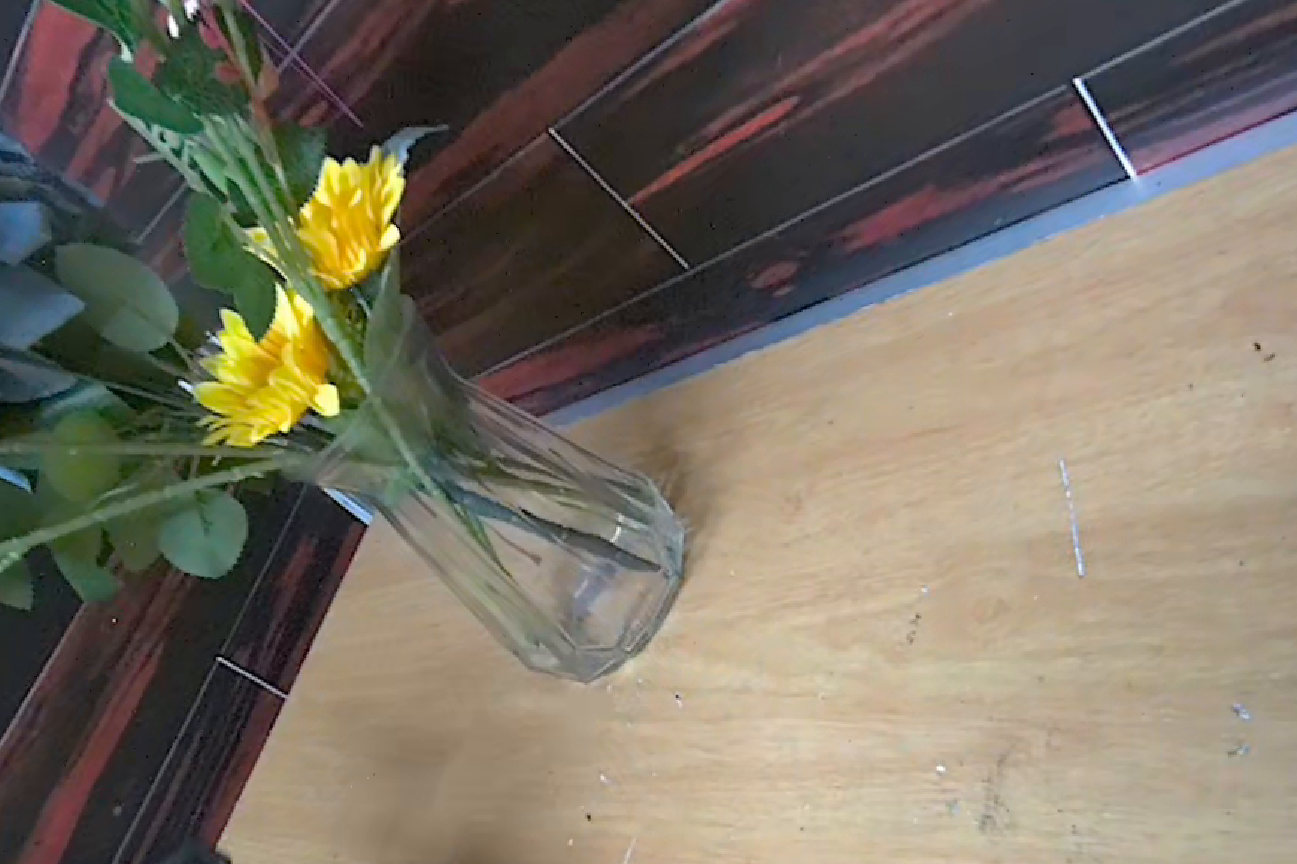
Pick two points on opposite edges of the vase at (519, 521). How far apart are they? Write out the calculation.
True span ≈ 17.5 cm
Edges: (361, 404), (660, 626)
Span in pixels = √((660 − 361)² + (626 − 404)²) = 372 px
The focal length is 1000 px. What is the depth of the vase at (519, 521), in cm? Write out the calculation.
Distance = focal length × true span ÷ span in pixels = 1000 × 17.5 ÷ 372 = 47.0 cm
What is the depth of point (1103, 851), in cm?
29.2
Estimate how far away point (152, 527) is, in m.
0.416
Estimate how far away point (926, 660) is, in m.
0.373
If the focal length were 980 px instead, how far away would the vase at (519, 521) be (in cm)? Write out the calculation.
Distance = focal length × true span ÷ span in pixels = 980 × 17.5 ÷ 372 = 46.1 cm
